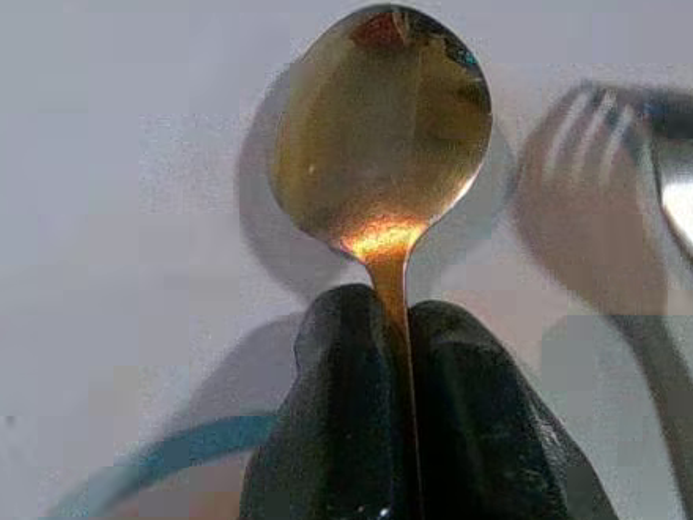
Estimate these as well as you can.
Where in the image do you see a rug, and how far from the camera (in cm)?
There isn't a rug in this view.
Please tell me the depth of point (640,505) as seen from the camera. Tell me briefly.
Roughly 10.4 centimeters.
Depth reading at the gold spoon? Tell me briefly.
Depth: 11.2 centimeters.
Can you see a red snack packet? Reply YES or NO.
NO.
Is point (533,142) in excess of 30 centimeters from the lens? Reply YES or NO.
NO.
